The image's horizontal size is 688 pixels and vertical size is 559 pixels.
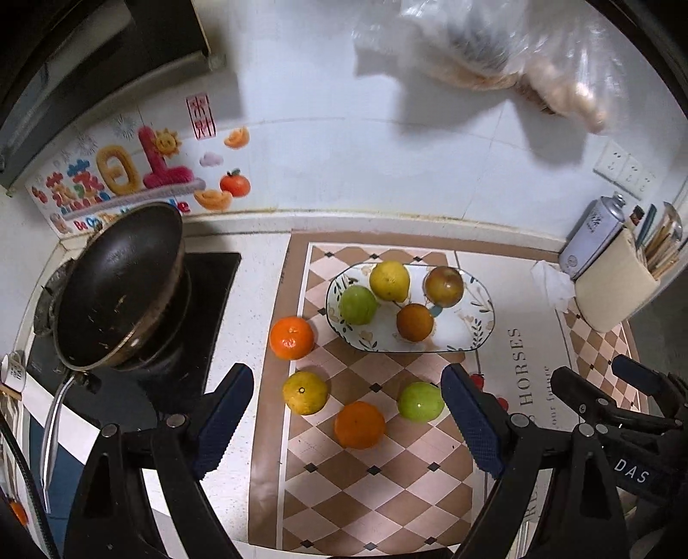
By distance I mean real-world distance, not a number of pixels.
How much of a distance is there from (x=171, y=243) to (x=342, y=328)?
11.95 inches

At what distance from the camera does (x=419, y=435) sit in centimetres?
31.0

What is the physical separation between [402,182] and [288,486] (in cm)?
49.8

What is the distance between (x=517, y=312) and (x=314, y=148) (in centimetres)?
45.5

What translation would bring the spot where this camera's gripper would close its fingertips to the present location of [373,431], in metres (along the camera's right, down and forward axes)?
(0.034, 0.130, 0.148)

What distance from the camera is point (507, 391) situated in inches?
13.27

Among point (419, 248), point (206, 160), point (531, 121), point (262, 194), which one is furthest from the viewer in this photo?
point (419, 248)

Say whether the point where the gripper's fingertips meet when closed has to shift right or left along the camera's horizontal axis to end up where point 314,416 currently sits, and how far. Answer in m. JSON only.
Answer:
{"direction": "left", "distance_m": 0.042}

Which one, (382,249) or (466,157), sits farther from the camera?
(382,249)

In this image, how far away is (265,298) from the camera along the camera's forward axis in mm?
427

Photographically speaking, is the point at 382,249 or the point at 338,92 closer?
the point at 338,92

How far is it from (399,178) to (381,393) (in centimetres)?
34.3

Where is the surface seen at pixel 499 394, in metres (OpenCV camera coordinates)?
(0.237, 0.159, 0.335)

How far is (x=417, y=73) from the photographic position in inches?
9.93

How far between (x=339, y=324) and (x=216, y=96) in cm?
39.8

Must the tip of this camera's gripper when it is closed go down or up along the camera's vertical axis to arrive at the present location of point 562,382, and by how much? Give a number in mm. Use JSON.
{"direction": "down", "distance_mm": 19}

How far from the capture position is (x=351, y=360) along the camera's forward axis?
1.215ft

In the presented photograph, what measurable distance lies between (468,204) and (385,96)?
259mm

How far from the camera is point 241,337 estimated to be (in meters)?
0.387

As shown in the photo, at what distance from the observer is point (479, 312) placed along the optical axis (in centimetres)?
39.9

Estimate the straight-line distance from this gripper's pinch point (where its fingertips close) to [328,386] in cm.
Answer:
24.0

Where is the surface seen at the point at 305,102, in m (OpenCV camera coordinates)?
(-0.056, -0.268, 0.302)

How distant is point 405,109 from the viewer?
0.303 meters

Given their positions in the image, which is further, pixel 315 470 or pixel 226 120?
pixel 226 120

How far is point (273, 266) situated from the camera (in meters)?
0.463

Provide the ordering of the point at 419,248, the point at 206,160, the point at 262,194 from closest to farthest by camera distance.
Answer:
the point at 206,160 → the point at 262,194 → the point at 419,248

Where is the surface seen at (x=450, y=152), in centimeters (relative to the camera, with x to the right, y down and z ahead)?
(17.0, -22.4, 35.9)
